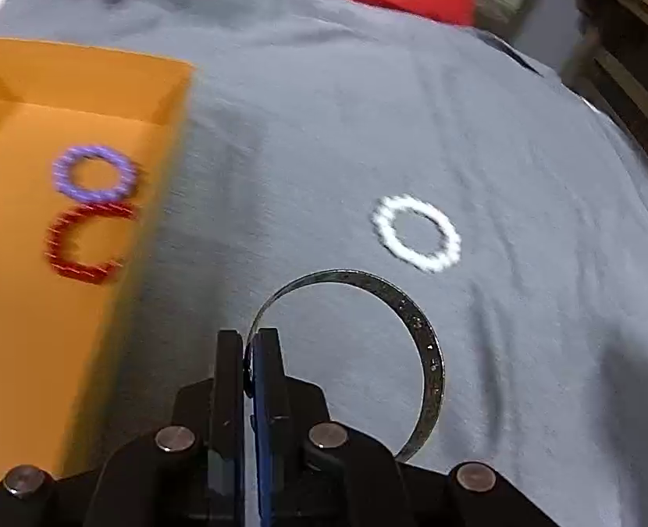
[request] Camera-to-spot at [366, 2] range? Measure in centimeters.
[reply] The spot at [366, 2] sits about 73.1 cm away.
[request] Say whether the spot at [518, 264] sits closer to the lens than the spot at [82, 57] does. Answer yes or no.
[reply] No.
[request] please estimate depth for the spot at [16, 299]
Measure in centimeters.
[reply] Roughly 22.4 cm.
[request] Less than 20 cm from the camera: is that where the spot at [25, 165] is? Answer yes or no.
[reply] No.
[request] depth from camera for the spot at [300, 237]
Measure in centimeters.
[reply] Its depth is about 32.2 cm.
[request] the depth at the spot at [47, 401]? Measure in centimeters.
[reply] 20.1 cm from the camera.
